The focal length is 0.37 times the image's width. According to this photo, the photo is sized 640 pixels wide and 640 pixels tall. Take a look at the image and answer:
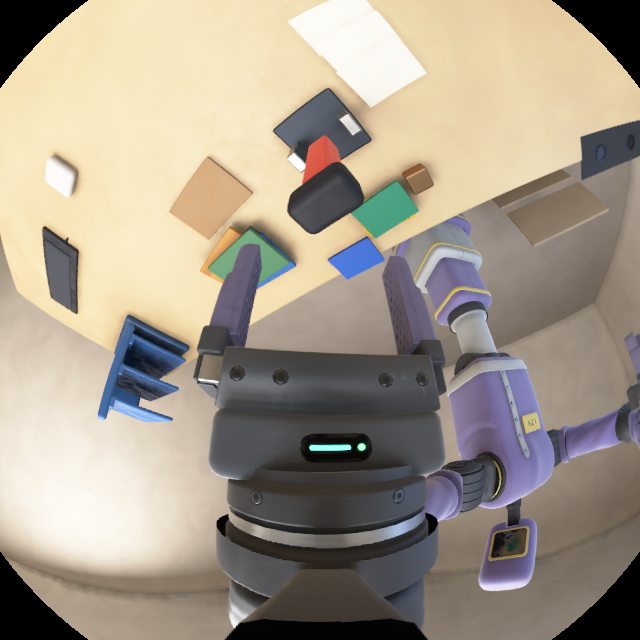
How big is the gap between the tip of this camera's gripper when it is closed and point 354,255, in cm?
47.6

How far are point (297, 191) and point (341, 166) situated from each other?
3.9cm

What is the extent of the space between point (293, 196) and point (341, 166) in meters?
0.043

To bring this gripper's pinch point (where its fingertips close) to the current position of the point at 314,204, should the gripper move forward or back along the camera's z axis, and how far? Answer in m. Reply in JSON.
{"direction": "forward", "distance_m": 0.029}

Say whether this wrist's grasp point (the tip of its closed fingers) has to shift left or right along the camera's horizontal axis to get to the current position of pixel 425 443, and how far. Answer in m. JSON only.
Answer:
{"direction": "right", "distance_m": 0.028}

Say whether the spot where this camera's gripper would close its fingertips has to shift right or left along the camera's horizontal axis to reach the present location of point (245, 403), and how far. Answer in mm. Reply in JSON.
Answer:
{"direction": "left", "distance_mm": 23}

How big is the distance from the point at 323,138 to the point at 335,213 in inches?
6.44

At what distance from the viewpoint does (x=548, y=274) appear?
1452 millimetres

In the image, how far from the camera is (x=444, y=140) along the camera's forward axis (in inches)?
12.75

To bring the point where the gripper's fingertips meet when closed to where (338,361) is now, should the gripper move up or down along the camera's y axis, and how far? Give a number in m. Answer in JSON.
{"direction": "down", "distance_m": 0.045}

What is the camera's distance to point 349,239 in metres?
0.547

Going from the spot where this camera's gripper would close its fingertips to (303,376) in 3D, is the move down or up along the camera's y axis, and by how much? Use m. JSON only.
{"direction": "down", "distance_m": 0.049}

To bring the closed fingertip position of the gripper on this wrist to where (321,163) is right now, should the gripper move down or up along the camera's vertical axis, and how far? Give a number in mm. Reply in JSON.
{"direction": "up", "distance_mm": 103}

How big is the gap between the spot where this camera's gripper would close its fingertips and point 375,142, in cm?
38.5

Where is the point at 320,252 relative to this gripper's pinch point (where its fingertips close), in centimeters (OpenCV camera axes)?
(-0.1, -13.7, 45.6)

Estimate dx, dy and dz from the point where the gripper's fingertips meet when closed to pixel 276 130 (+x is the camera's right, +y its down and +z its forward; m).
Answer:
(-0.079, -0.301, 0.196)

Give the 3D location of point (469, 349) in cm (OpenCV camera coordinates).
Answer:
(37.3, 7.4, 51.1)

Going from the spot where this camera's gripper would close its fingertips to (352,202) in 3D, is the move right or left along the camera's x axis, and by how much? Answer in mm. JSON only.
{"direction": "right", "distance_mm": 20}

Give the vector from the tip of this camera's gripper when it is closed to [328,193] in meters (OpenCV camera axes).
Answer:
(0.003, -0.054, 0.022)

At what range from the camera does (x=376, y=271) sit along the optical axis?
1.589m
